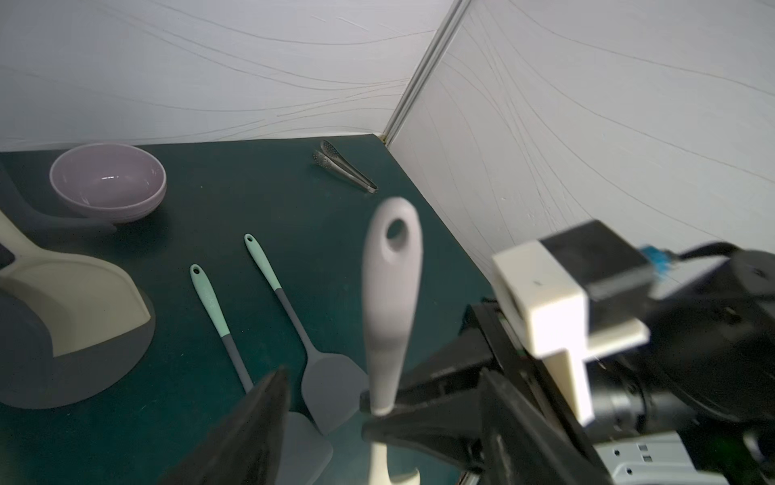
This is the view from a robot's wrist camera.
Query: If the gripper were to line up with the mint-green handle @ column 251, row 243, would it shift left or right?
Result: Left, as far as I can tell.
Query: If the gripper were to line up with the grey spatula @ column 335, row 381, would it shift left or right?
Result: Left, as far as I can tell.
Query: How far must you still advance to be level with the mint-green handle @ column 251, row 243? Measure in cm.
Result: I'd say 34.7cm.
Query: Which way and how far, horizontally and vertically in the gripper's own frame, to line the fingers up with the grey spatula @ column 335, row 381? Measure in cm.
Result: You'd move 7.0cm left and 27.1cm down.
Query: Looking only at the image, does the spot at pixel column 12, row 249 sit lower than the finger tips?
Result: No.
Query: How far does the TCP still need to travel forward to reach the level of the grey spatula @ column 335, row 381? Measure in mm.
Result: Roughly 202mm.
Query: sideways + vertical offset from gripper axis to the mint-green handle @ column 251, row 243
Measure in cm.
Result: You'd move 22.5cm left and 13.5cm down.
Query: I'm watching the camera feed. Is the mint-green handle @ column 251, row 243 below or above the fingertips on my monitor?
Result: In the shot, the mint-green handle @ column 251, row 243 is above the fingertips.
